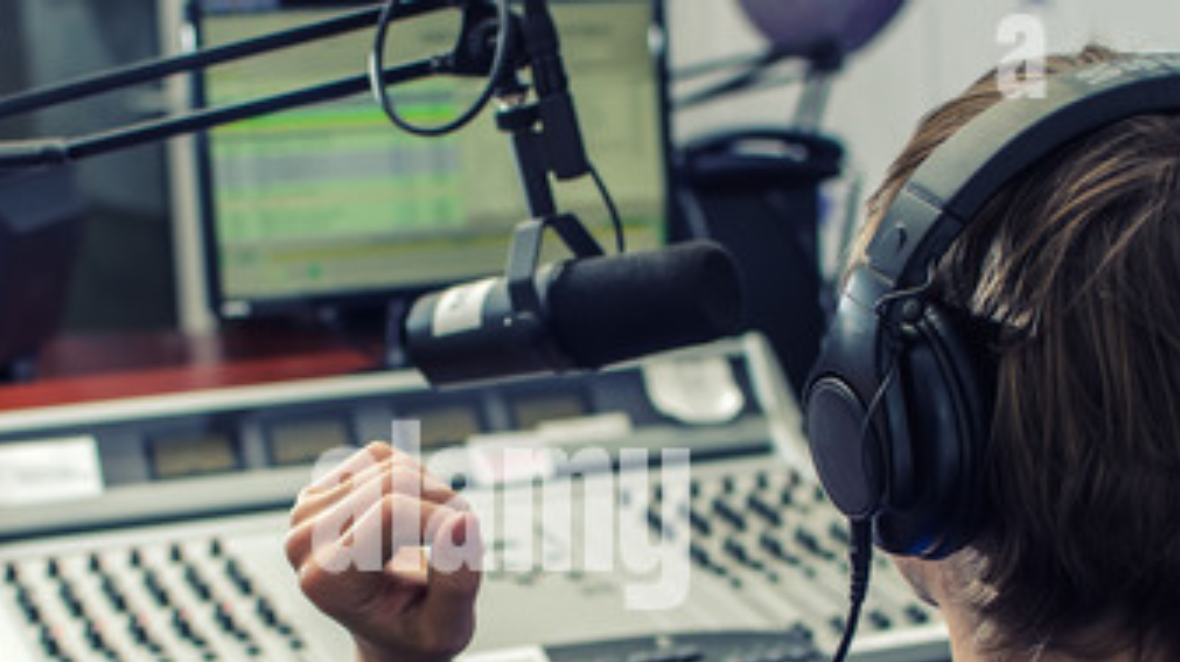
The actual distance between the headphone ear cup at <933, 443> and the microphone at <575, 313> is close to 0.25 metres.
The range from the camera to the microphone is 1.51 metres.
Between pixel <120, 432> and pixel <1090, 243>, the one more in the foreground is pixel <1090, 243>.
